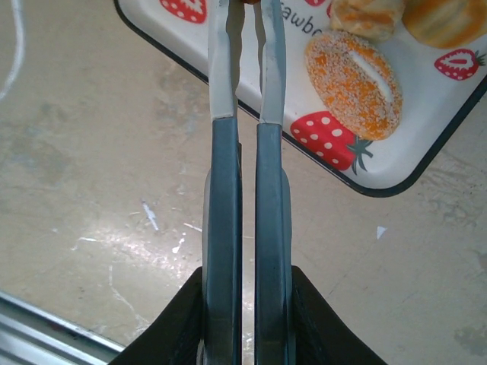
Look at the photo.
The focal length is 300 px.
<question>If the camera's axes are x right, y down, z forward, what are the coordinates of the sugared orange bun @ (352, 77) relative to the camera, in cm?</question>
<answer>[8.9, -8.4, 24.3]</answer>
